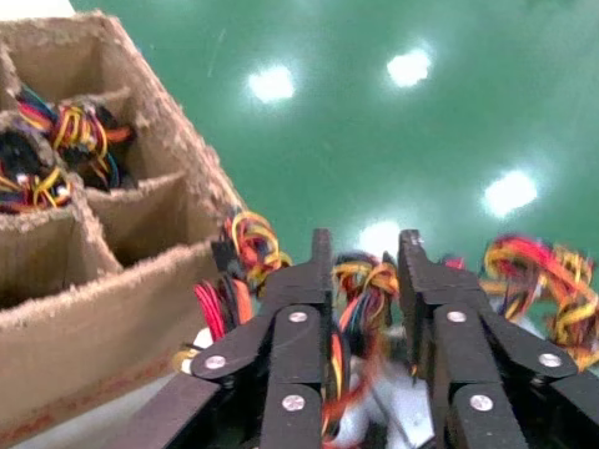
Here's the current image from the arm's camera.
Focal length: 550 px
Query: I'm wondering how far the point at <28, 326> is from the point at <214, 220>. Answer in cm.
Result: Just about 16.1 cm.
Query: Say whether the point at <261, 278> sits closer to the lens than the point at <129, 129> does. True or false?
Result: true
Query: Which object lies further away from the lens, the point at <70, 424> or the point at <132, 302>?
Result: The point at <70, 424>.
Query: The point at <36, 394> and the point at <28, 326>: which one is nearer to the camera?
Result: Pretty sure it's the point at <28, 326>.
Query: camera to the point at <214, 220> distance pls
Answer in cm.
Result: The depth is 44.7 cm.
